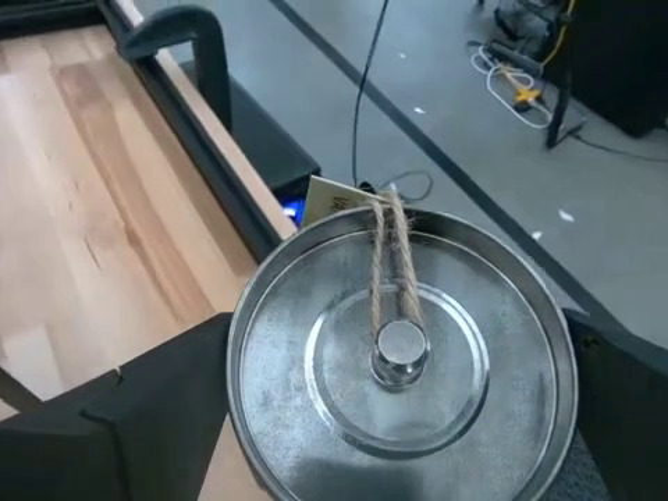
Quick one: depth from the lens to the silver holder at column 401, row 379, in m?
around 0.099 m
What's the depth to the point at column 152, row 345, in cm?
around 28.1 cm
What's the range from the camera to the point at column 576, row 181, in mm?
around 1697 mm
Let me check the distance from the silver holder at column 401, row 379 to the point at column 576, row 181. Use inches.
around 73.6 in
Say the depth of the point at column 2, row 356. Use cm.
around 26.8 cm
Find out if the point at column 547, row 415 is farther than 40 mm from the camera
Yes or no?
yes
